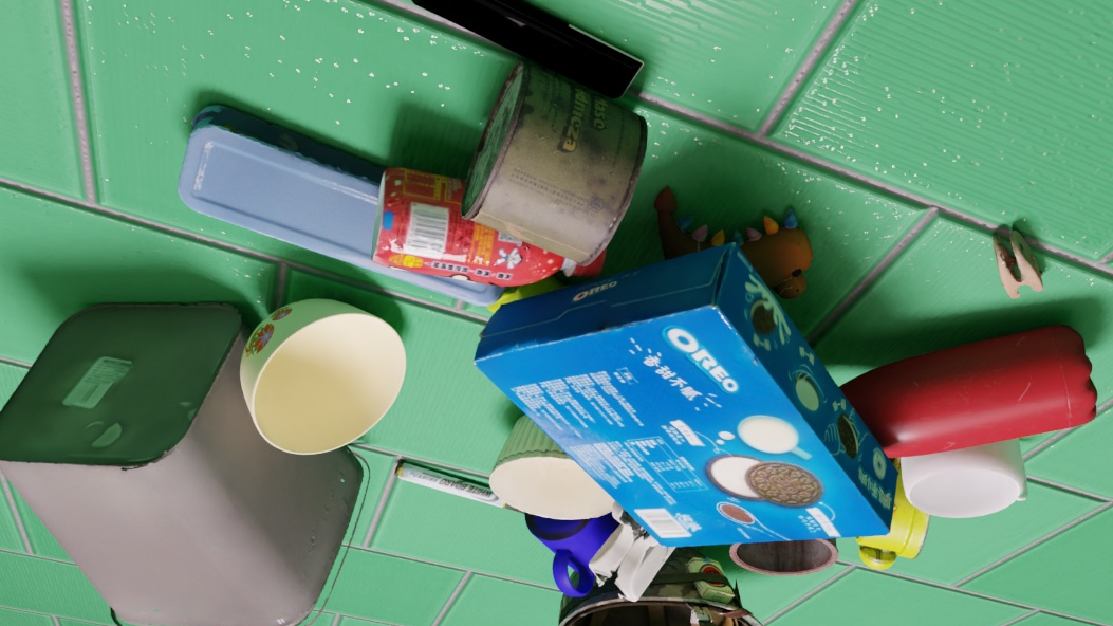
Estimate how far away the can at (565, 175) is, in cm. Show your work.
Endpoints: (587, 89), (526, 243)
Actual span ≈ 9.1 cm
Span in pixels = √((587 − 526)² + (243 − 89)²) = 166 px
Focal length ≈ 970 px
Depth = focal length × actual span / span in pixels = 970 × 9.1 / 166 = 53.2 cm
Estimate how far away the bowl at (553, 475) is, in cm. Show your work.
Endpoints: (516, 420), (611, 512)
Actual span ≈ 11.4 cm
Span in pixels = √((611 − 516)² + (512 − 420)²) = 132 px
Depth = focal length × actual span / span in pixels = 970 × 11.4 / 132 = 83.8 cm
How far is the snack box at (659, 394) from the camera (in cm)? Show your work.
Endpoints: (481, 333), (888, 530)
Actual span ≈ 30.4 cm
Span in pixels = √((888 − 481)² + (530 − 333)²) = 452 px
Depth = focal length × actual span / span in pixels = 970 × 30.4 / 452 = 65.2 cm
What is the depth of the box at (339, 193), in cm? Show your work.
Endpoints: (178, 181), (503, 291)
Actual span ≈ 22.0 cm
Span in pixels = √((503 − 178)² + (291 − 181)²) = 343 px
Depth = focal length × actual span / span in pixels = 970 × 22.0 / 343 = 62.2 cm
